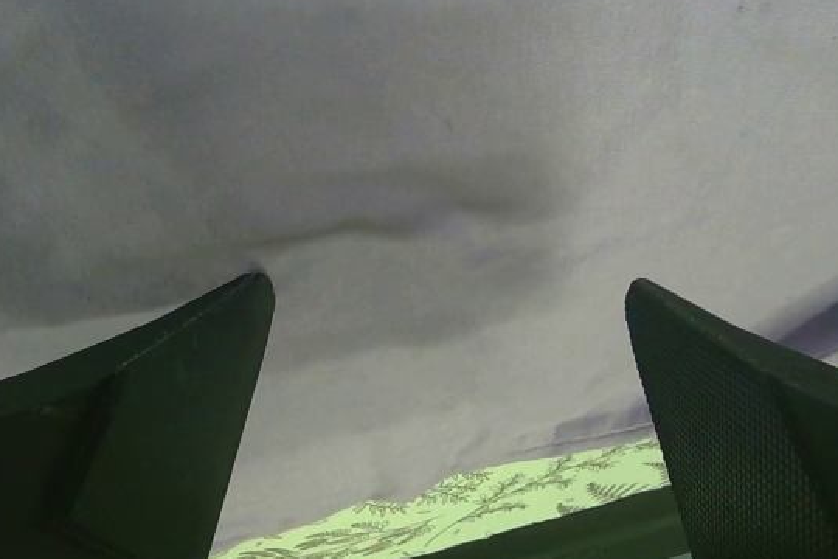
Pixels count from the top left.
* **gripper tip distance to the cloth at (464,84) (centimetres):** 5
